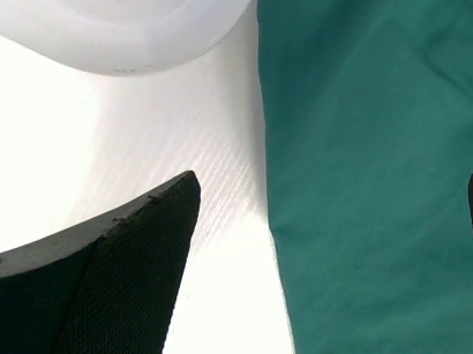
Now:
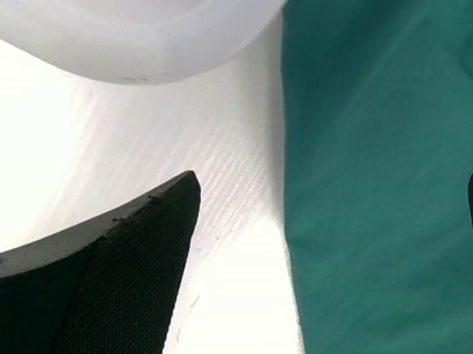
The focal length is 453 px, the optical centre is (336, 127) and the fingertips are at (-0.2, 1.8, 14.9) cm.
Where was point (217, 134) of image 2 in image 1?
[204, 135]
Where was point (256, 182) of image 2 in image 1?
[241, 179]
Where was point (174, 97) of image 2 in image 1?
[163, 93]
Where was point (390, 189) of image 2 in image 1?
[366, 180]
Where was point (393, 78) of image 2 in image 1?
[363, 76]
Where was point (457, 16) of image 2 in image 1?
[419, 18]
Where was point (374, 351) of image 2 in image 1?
[359, 336]
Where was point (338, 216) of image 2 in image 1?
[318, 206]
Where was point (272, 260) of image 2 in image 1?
[258, 250]
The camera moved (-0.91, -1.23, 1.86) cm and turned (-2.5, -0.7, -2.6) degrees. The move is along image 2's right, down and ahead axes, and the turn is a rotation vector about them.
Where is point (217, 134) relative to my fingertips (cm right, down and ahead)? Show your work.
Match in image 1: (204, 135)
Lens distortion: small
Without the rotation = (204, 135) rotated by (2.5, 0.7, 2.6) degrees = (210, 109)
Disparity in y = 109 - 134 = -25 px
Pixels from centre = 109 - 127 = -18 px
Depth = (focal length * move down - pixels from centre * move ahead) / disparity = (453 * (-1.23) - (-18) * 1.86) / (-25) = (-557.19 - (-33.48)) / (-25) = -523.71 / (-25) = 20.9 cm
Right of the camera = (x - centre x) * depth / focal length = (217 - 336) * 20.9 / 453 = -5.5 cm
Down from the camera = (y - centre y) * depth / focal length = (134 - 127) * 20.9 / 453 = 0.3 cm
From the fingertips = (right, down, depth) - fingertips = (-5.5, 0.3, 20.9) - (-0.2, 1.8, 14.9) = (-5.3, -1.5, 6.0) cm
Between the fingers? no
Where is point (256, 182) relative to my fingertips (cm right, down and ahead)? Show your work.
Match in image 1: (241, 179)
Lens distortion: small
Without the rotation = (241, 179) rotated by (2.5, 0.7, 2.6) degrees = (245, 155)
Disparity in y = 155 - 182 = -27 px
Pixels from centre = 155 - 127 = 28 px
Depth = (focal length * move down - pixels from centre * move ahead) / disparity = (453 * (-1.23) - 28 * 1.86) / (-27) = (-557.19 - 52.08) / (-27) = -609.27 / (-27) = 22.6 cm
Right of the camera = (x - centre x) * depth / focal length = (256 - 336) * 22.6 / 453 = -4.0 cm
Down from the camera = (y - centre y) * depth / focal length = (182 - 127) * 22.6 / 453 = 2.7 cm
From the fingertips = (right, down, depth) - fingertips = (-4.0, 2.7, 22.6) - (-0.2, 1.8, 14.9) = (-3.8, 0.9, 7.7) cm
Between the fingers? no
